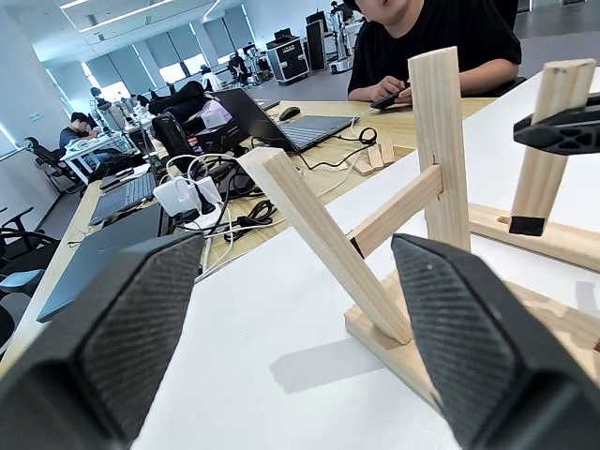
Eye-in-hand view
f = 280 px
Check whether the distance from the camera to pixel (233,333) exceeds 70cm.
no
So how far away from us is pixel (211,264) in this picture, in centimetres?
52.2cm
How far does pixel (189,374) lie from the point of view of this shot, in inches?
13.3in
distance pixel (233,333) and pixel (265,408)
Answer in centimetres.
11.1cm
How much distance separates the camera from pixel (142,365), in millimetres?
66mm
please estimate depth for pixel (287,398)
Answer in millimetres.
281mm
